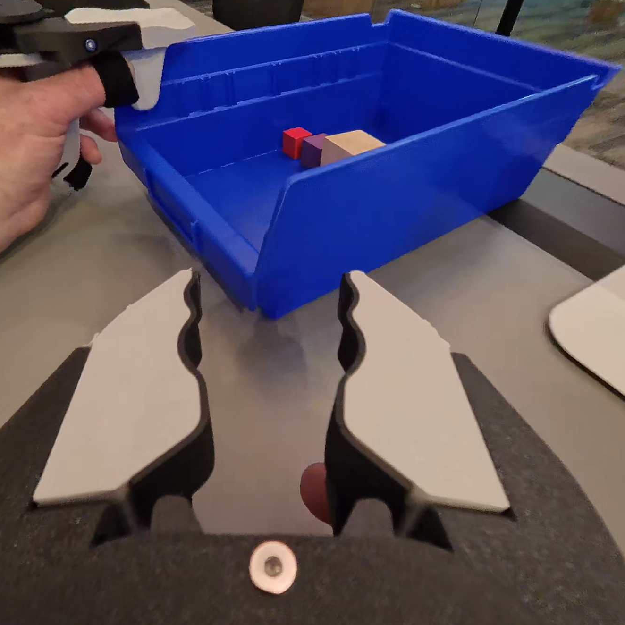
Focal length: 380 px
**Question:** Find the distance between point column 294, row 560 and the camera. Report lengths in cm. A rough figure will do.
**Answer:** 5

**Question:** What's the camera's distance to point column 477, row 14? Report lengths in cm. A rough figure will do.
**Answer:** 419

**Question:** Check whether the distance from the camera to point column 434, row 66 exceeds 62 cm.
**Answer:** No.

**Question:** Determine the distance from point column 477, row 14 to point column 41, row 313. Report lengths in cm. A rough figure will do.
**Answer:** 541

